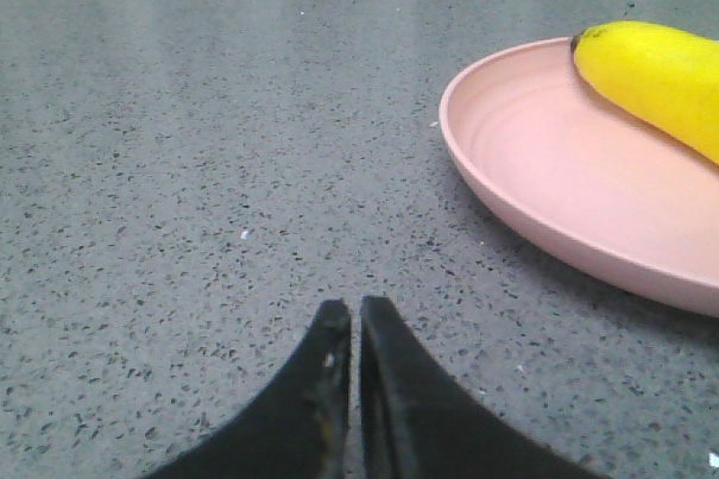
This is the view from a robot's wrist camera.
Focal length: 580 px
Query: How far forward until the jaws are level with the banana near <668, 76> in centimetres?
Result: 14.7
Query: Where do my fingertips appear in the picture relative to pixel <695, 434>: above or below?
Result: above
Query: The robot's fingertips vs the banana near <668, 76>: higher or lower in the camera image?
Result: lower
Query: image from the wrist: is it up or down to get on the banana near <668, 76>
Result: up
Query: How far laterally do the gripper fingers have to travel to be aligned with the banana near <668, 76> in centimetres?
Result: 13.2 to the right
